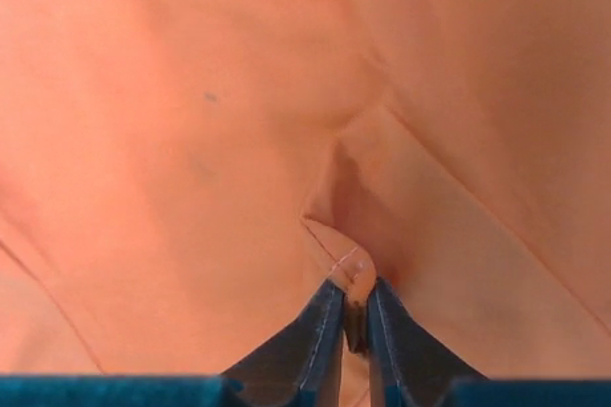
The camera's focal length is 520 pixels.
[request] What's the approach distance from the fingertips to the fabric near x=506, y=105?
A) 1.0 inches
B) 2.1 inches
[reply] A
